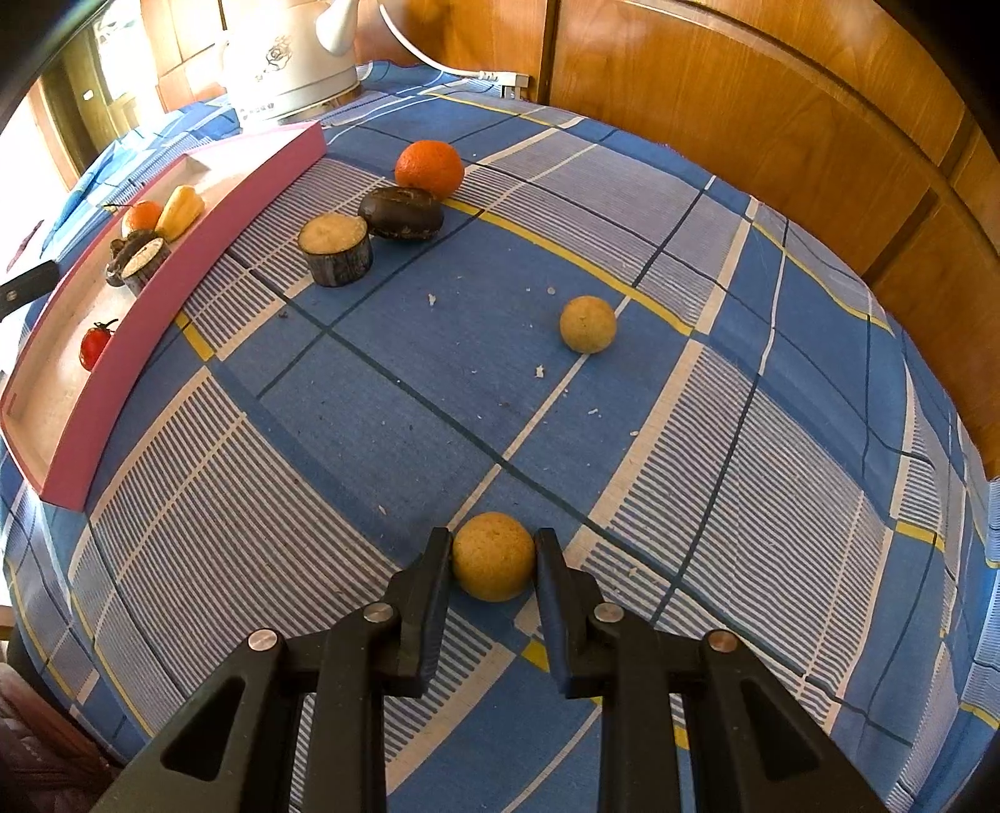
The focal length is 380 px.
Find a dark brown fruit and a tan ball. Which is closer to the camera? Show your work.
Dark brown fruit: pixel (397, 212), depth ≈ 15.9 cm
Tan ball: pixel (494, 548), depth ≈ 10.6 cm
Comparison: 10.6 < 15.9
Answer: tan ball
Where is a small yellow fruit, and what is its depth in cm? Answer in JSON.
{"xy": [588, 323], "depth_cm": 14.5}
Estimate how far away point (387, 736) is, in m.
0.094
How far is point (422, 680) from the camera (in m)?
0.064
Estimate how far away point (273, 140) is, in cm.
19.7
